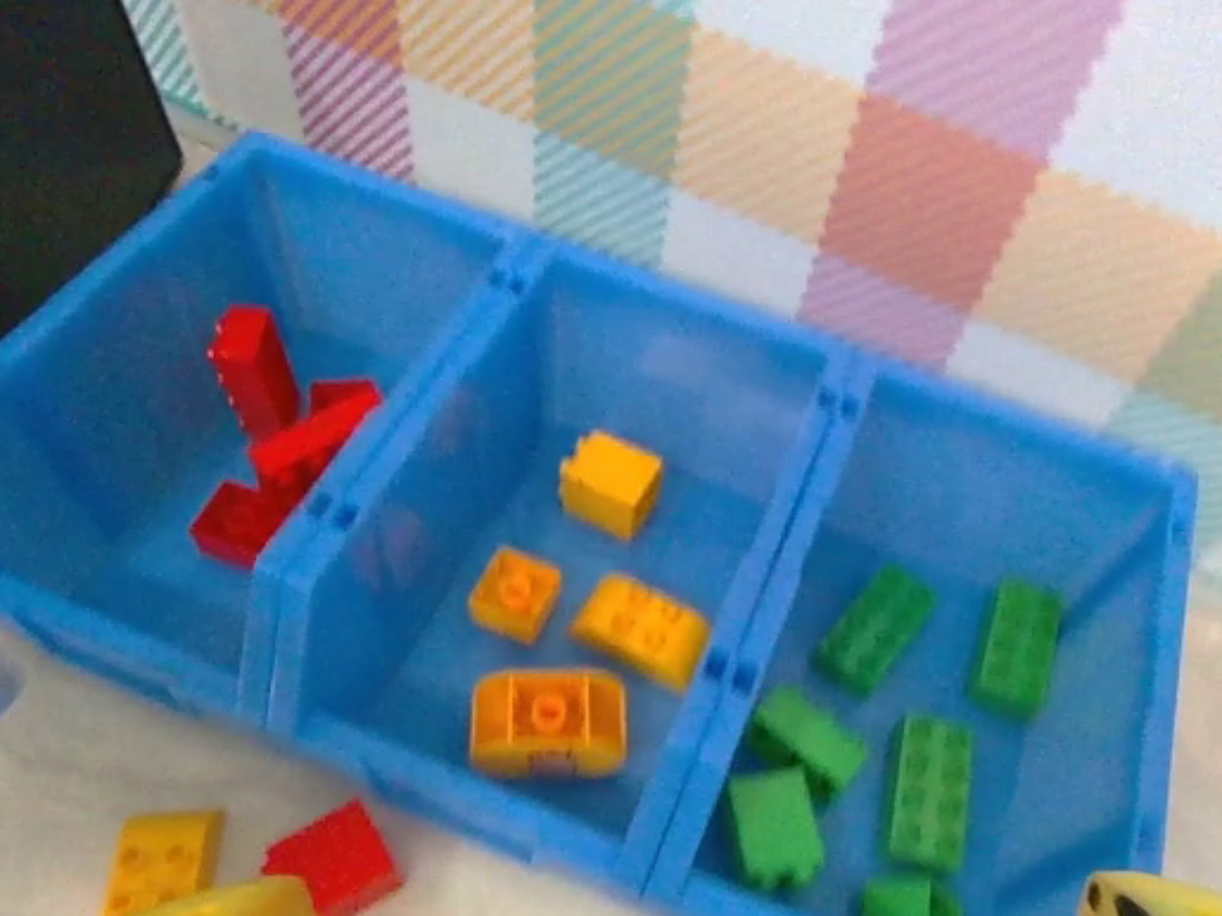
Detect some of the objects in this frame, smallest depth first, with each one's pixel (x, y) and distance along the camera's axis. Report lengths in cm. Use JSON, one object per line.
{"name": "green toy brick", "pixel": [777, 841], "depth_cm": 36.7}
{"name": "yellow toy brick", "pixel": [525, 722], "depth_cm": 38.3}
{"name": "green toy brick", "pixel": [928, 815], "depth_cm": 39.2}
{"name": "green toy brick", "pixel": [786, 727], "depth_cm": 39.3}
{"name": "blue plastic bin", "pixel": [380, 656], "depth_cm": 39.6}
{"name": "yellow toy brick", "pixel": [627, 620], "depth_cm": 42.4}
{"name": "red toy brick", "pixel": [247, 354], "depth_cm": 42.6}
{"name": "yellow toy brick", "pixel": [516, 594], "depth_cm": 43.1}
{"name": "green toy brick", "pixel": [1012, 677], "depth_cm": 43.2}
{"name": "green toy brick", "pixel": [895, 606], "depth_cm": 44.4}
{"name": "yellow toy brick", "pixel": [608, 482], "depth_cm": 44.9}

